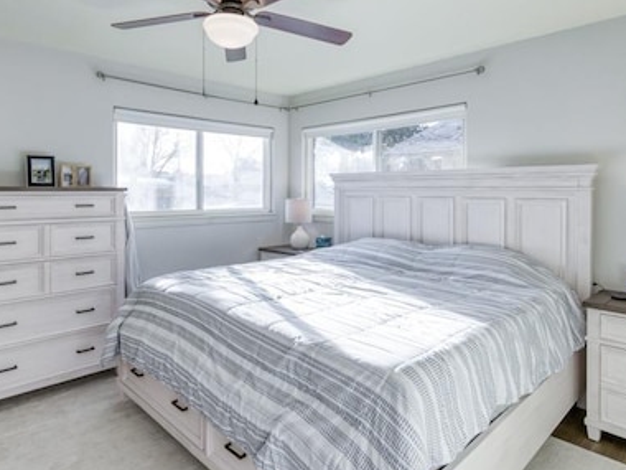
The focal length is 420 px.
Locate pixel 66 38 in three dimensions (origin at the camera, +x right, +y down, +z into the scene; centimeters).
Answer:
(-185, -147, 285)

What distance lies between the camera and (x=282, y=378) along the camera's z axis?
170 cm

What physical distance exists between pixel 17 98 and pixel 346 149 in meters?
3.16

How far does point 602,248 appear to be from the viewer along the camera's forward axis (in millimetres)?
3126

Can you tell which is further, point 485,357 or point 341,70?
point 341,70

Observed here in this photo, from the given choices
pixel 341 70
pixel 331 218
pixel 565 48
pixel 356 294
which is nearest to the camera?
pixel 356 294

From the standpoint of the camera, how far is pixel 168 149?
13.1 feet

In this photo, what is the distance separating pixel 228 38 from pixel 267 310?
1.34 m

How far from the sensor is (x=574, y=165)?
304 centimetres

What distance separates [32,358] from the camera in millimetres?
2716

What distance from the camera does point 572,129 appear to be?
3.18 meters

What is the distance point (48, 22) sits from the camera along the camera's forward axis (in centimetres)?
254

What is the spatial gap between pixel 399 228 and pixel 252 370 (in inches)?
95.7

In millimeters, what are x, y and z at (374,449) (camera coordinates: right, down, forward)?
(176, 658, 1403)

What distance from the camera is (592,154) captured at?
311cm

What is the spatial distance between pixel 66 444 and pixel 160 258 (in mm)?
1897

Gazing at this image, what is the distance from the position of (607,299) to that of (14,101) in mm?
4243

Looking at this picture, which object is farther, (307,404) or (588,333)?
(588,333)

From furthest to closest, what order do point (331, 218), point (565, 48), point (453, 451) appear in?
point (331, 218) → point (565, 48) → point (453, 451)

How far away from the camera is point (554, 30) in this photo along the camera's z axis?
123 inches

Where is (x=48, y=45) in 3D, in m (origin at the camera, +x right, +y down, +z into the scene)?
(-2.08, -1.49, 2.97)

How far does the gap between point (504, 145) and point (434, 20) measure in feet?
3.84
